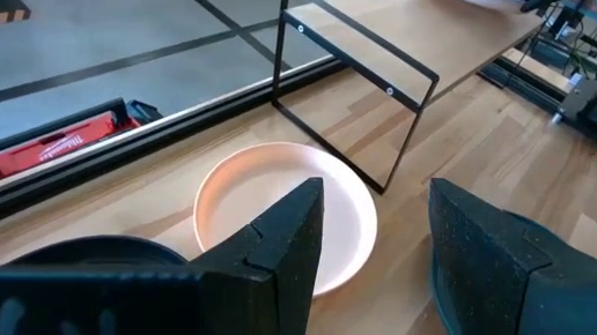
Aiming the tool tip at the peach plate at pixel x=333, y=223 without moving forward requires 2.6 centimeters left and 18.1 centimeters down.
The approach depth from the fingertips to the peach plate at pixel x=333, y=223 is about 25.5 centimeters.
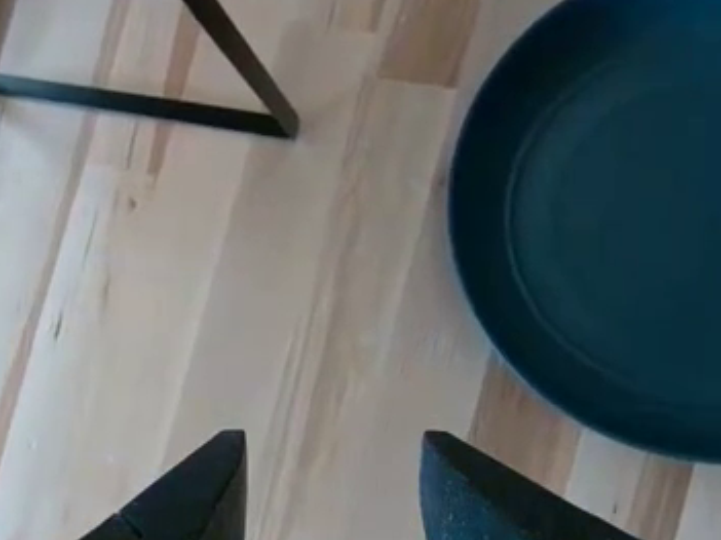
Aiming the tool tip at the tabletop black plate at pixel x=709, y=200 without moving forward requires 16.3 centimeters right and 2.0 centimeters up.
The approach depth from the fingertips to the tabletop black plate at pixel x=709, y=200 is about 17.7 centimeters.
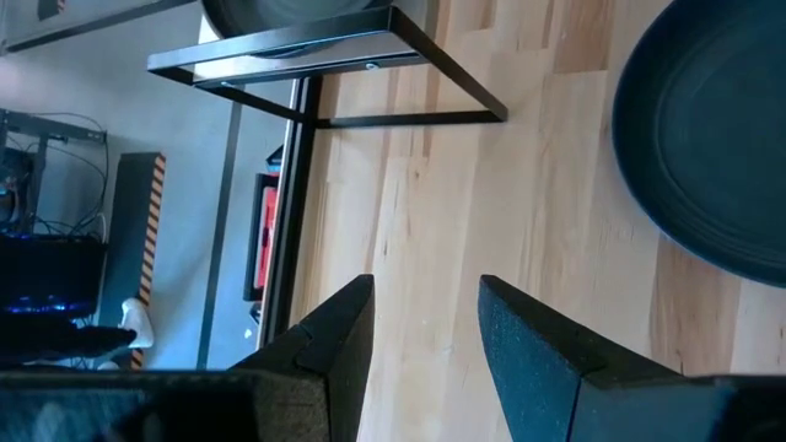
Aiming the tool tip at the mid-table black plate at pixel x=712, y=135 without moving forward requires 18.7 centimeters right and 2.4 centimeters up.
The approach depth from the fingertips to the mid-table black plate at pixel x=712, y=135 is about 15.3 centimeters.
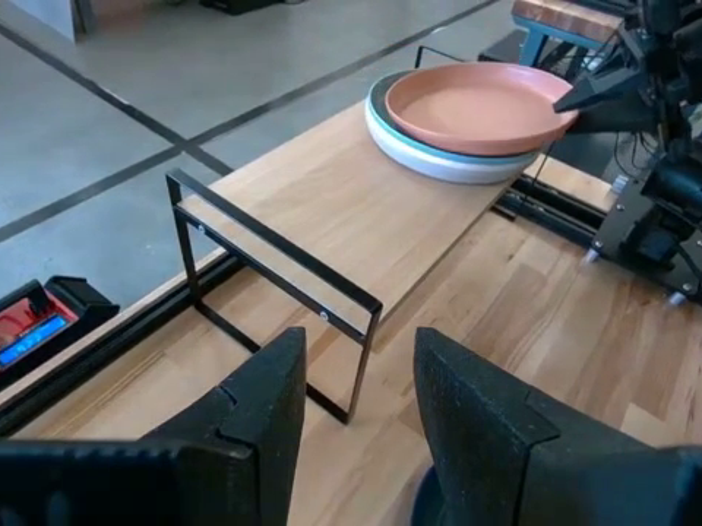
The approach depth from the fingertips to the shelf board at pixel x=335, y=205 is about 31.4 centimeters.
